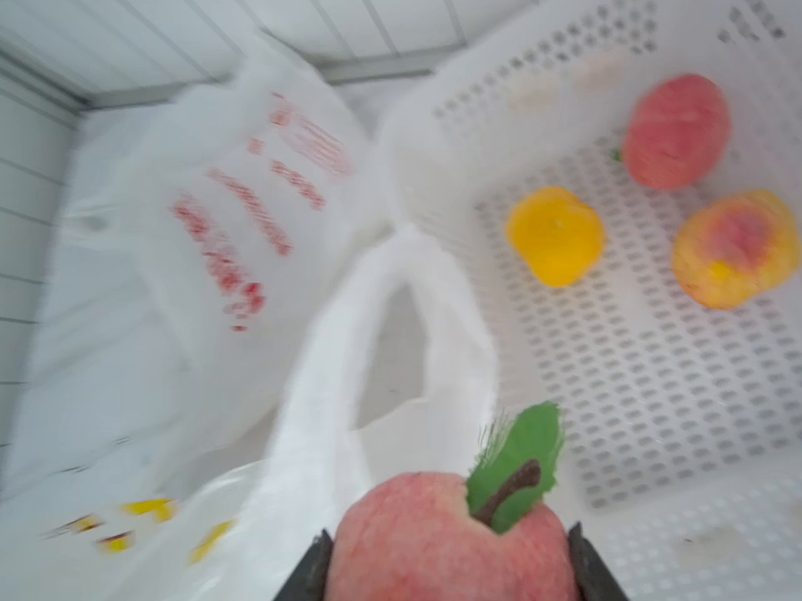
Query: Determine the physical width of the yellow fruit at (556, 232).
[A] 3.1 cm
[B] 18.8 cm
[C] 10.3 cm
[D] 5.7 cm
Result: [D] 5.7 cm
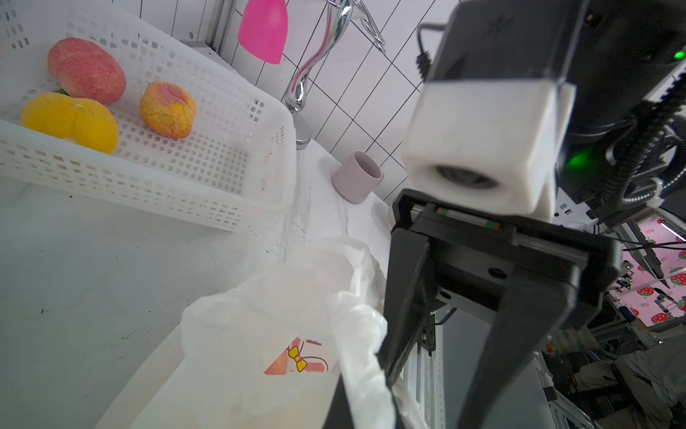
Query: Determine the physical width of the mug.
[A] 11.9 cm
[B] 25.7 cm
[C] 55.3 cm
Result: [A] 11.9 cm
